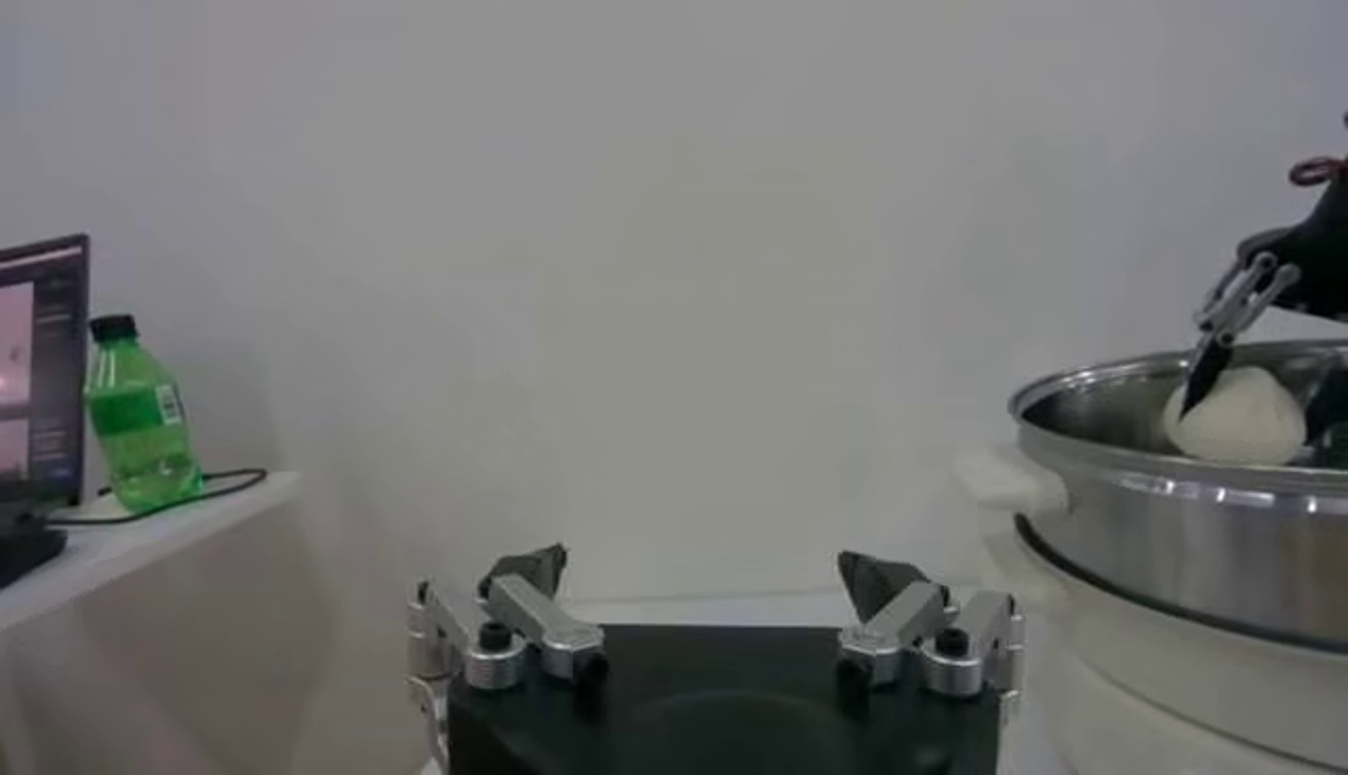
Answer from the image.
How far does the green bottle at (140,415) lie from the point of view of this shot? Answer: I'd estimate 59.5 centimeters.
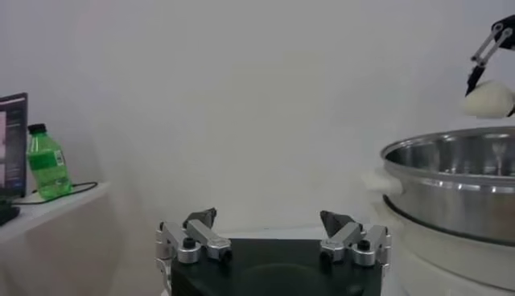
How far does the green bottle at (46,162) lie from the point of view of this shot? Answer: I'd estimate 58.9 centimeters.
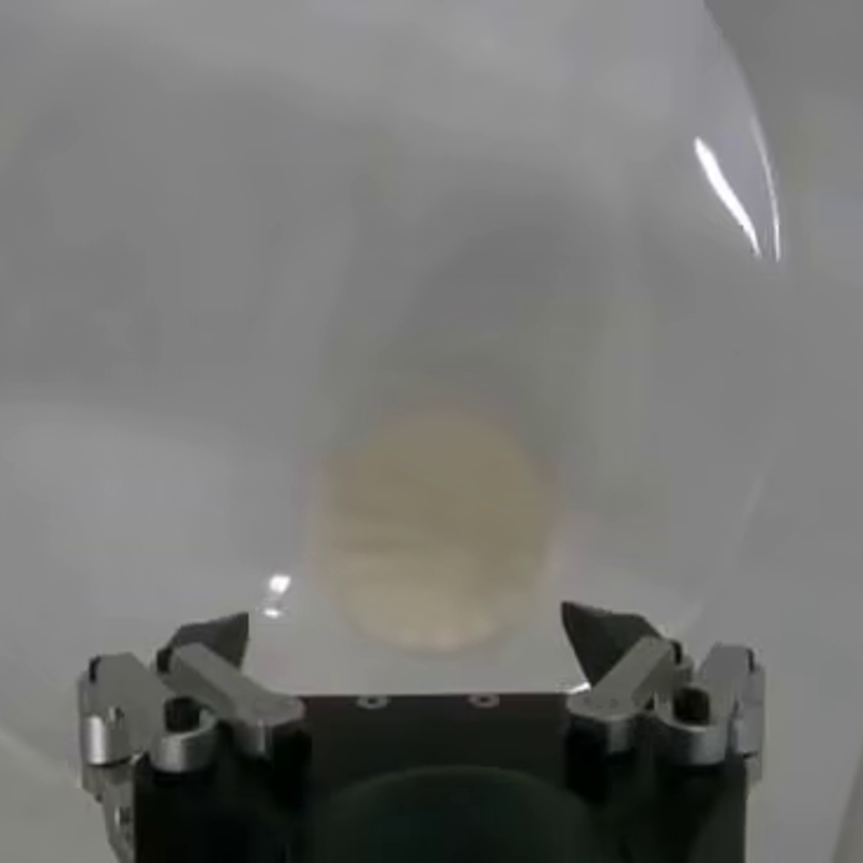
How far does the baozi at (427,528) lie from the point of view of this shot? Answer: I'd estimate 27.0 centimeters.
